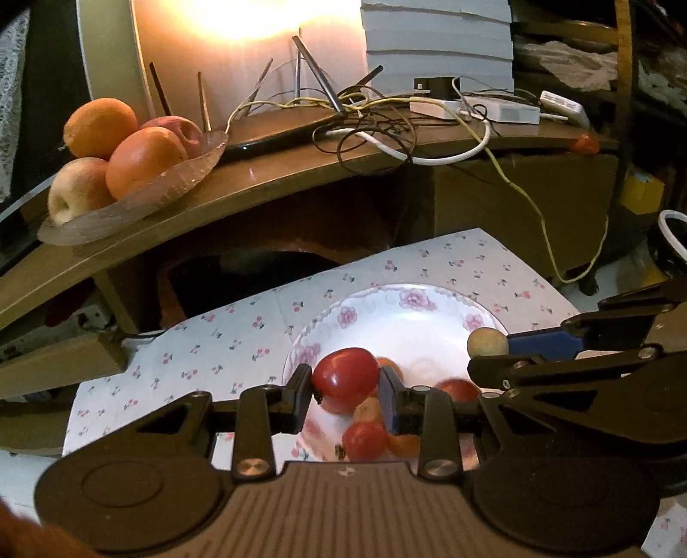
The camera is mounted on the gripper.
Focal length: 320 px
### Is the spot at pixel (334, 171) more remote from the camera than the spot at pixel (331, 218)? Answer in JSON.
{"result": false}

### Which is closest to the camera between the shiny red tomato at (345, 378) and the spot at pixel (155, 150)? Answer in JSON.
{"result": "shiny red tomato at (345, 378)"}

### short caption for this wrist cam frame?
Gripper holding a tomato over a plate

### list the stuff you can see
Small tomatoes, a floral plate, a flower-print cloth, a bowl of fruit, a router with antennas, cables, a wooden shelf and black gripper parts.

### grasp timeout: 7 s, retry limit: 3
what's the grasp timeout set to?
The grasp timeout is 7 s.

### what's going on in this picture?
A black gripper holds a small red tomato above a floral plate on a patterned cloth, with a bowl of fruit, a router and tangled cables on a wooden shelf behind.

